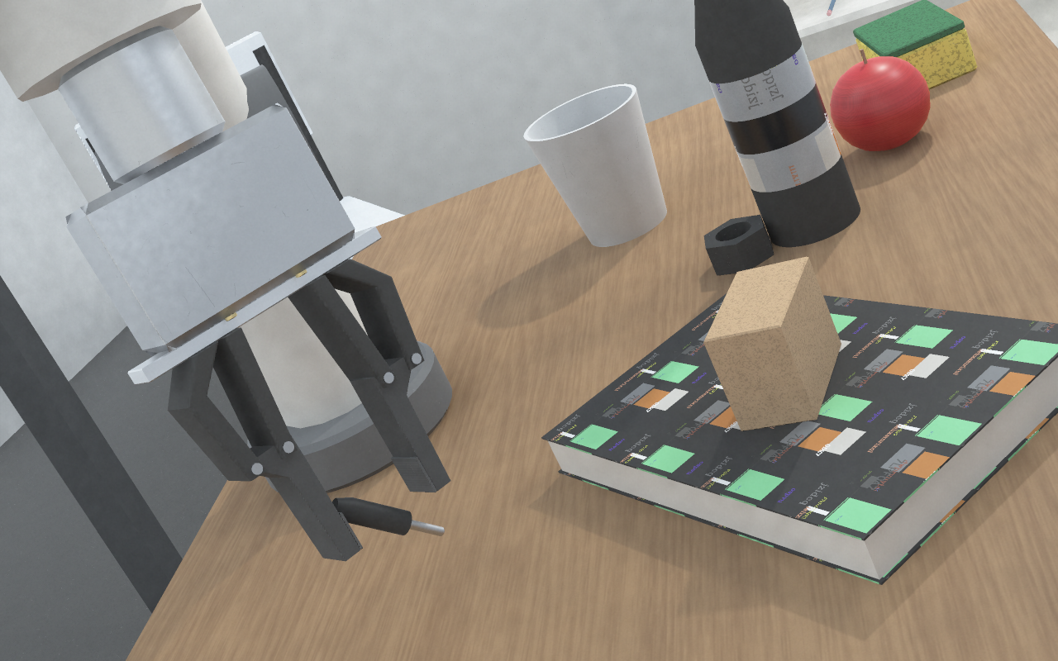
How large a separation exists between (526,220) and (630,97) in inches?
7.86

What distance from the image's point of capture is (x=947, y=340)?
635 mm

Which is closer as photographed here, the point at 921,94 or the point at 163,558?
the point at 921,94

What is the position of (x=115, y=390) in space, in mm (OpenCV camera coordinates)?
(-1219, 177, 4000)

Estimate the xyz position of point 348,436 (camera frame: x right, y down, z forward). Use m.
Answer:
(-0.108, 0.063, 0.808)

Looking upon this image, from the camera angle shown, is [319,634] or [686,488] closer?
[686,488]

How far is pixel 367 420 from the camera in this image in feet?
2.662

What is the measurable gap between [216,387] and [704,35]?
3003 millimetres

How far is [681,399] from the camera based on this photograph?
693mm

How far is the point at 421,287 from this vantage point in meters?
1.087

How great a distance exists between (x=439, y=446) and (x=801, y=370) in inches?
10.87

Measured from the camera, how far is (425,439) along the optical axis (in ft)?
1.830

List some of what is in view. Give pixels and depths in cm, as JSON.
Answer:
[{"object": "box", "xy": [774, 344], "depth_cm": 60.8}, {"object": "cup", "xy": [602, 164], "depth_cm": 95.3}]

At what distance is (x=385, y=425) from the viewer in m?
0.562

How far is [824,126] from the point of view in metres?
0.831

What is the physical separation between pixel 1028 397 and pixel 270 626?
0.396 m

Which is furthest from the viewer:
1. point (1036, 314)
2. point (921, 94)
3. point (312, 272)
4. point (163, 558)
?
point (163, 558)

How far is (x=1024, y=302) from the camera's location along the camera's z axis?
26.87 inches
